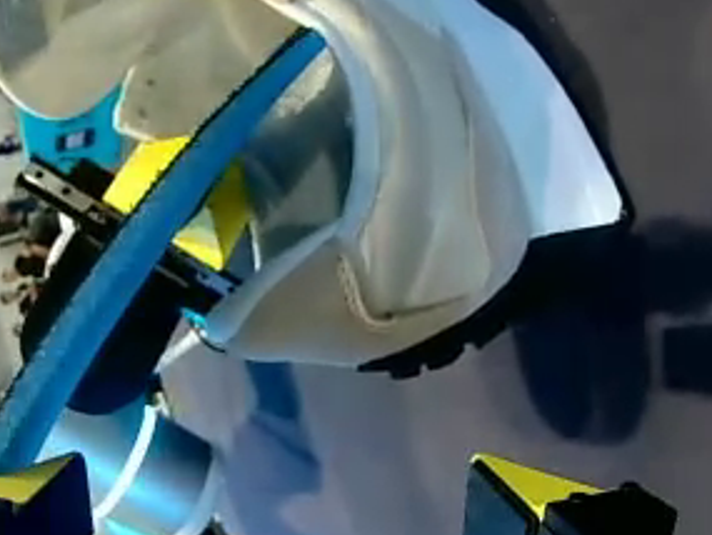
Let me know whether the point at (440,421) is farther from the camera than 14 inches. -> No
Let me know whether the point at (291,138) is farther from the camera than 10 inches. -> No
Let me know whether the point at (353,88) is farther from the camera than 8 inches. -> No
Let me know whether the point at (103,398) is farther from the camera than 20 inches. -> No
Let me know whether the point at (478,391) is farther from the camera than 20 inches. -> No
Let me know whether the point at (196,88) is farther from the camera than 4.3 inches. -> Yes
